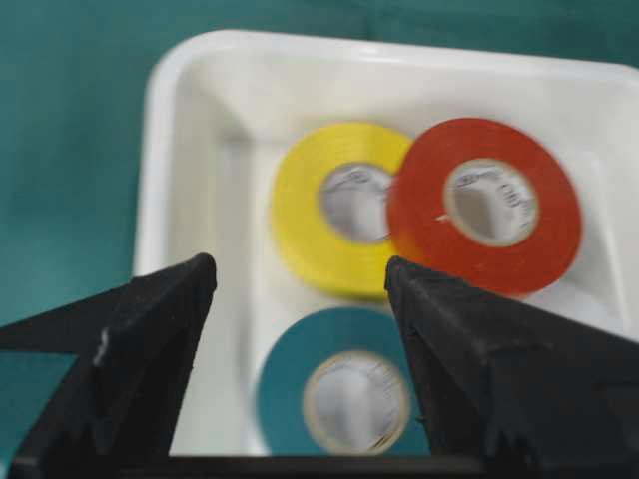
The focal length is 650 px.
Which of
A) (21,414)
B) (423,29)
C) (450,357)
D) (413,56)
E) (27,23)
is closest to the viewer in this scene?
(21,414)

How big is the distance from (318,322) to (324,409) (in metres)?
0.03

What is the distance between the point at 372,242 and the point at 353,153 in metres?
0.04

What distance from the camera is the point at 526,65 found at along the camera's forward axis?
0.27 meters

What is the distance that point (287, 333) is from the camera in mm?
234

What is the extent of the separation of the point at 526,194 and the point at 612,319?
62 millimetres

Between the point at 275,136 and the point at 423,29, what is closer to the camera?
the point at 275,136

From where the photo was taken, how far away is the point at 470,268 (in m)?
0.23

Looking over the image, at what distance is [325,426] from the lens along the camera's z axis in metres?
0.23

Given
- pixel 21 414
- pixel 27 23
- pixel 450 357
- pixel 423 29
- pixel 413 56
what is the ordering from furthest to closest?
pixel 423 29 → pixel 27 23 → pixel 413 56 → pixel 450 357 → pixel 21 414

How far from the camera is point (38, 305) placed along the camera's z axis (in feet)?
0.82

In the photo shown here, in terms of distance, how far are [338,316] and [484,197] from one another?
0.08 metres

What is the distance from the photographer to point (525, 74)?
267 mm

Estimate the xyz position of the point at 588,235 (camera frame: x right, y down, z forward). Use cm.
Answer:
(12.1, -0.6, 28.6)

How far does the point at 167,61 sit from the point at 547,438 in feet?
0.68

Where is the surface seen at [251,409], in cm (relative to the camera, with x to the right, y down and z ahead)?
(-2.4, 6.0, 24.2)

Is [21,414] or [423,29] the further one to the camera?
[423,29]

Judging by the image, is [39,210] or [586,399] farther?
[39,210]

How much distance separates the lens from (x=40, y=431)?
0.251ft

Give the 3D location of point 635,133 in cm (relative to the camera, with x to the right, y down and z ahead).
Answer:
(13.9, -5.0, 28.2)

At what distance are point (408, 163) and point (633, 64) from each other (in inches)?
6.40

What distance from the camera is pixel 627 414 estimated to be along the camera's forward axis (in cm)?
7.9

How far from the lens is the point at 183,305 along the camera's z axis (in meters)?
0.13
